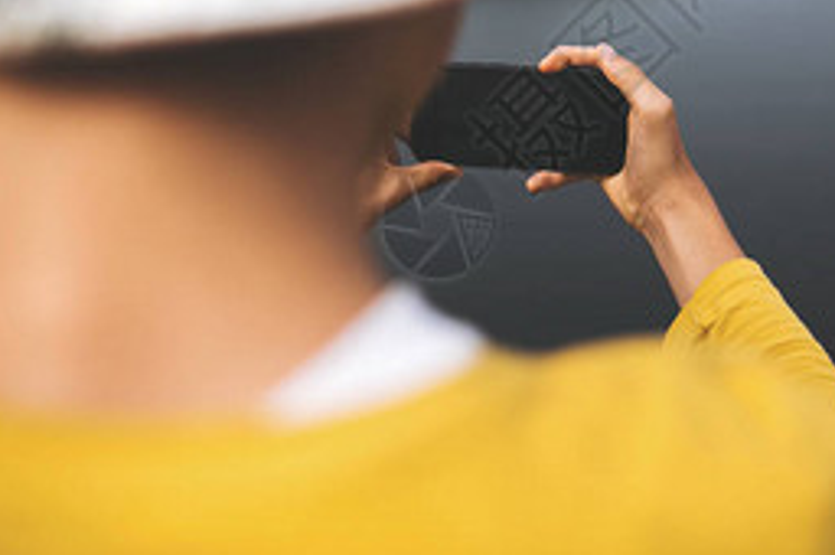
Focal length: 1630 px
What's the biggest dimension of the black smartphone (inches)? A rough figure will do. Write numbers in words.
five inches
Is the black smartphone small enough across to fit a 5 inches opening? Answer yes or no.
yes
